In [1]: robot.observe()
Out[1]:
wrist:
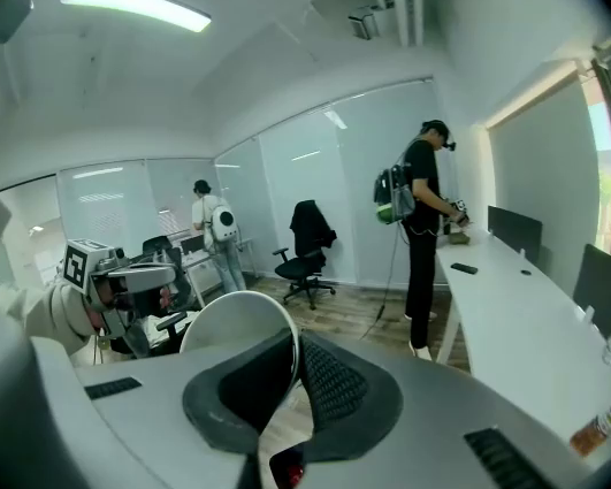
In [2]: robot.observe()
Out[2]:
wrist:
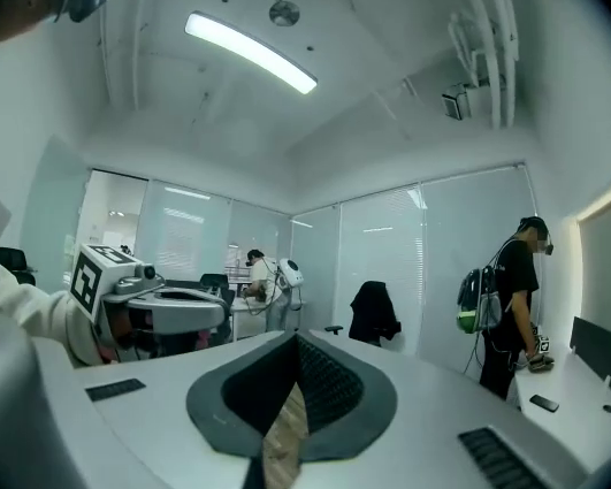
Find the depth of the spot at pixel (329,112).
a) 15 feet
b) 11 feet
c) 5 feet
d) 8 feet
d
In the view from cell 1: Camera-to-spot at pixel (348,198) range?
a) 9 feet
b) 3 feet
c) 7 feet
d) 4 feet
c
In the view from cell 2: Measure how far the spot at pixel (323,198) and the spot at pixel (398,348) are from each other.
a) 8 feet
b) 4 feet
a
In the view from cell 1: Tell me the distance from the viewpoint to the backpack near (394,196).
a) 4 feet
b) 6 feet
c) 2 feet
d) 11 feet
a
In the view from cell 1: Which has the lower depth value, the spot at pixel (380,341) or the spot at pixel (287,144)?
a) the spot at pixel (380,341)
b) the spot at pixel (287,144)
a
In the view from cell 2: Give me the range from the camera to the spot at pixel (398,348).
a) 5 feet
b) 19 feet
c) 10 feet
a
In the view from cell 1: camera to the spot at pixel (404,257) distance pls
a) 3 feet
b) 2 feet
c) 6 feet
c
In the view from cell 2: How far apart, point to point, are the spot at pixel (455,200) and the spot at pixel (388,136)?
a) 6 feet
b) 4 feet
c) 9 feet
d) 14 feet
b
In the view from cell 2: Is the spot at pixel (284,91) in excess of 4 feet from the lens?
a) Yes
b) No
a
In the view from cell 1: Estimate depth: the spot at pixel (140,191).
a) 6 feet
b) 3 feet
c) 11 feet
a
